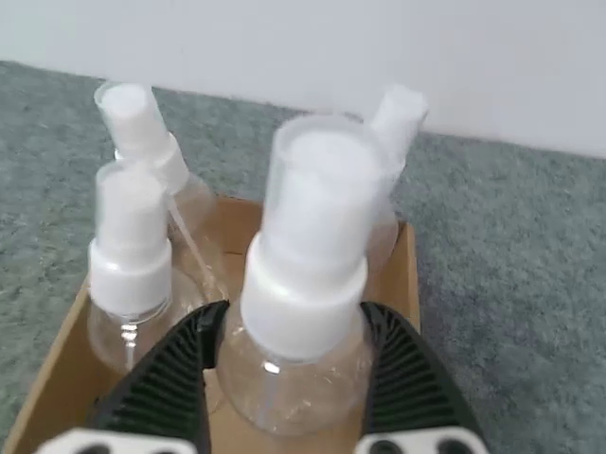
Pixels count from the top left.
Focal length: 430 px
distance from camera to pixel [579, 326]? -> about 29.1 centimetres
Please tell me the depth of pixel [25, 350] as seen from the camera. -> about 23.3 centimetres
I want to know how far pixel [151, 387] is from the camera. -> about 8.9 centimetres
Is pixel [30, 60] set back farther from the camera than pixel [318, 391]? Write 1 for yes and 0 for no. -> 1
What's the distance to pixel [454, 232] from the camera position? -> about 33.3 centimetres
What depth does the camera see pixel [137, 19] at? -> about 36.8 centimetres
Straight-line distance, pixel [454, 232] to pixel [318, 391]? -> about 25.2 centimetres
